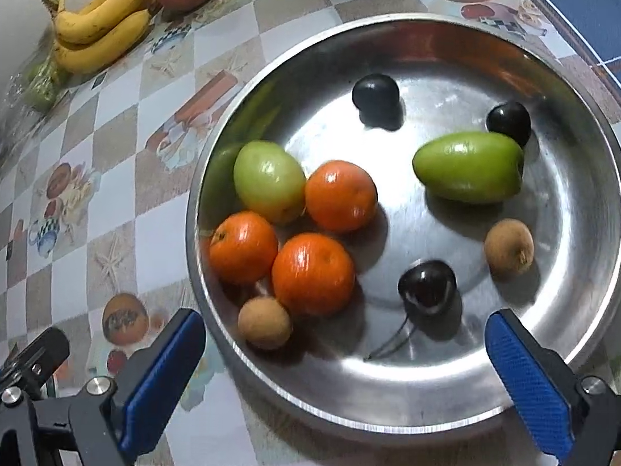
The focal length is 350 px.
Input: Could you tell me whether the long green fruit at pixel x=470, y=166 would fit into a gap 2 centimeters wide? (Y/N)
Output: N
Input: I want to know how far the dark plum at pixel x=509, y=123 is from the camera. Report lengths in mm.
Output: About 168 millimeters.
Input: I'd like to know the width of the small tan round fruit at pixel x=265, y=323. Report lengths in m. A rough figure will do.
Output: 0.03 meters, roughly.
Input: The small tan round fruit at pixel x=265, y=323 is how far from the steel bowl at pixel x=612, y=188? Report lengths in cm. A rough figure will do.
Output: Estimated: 18 centimeters.
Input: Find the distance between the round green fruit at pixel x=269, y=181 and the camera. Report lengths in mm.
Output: Around 175 millimeters.
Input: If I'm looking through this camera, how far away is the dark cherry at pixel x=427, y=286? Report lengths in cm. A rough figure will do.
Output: Somewhere near 15 centimeters.
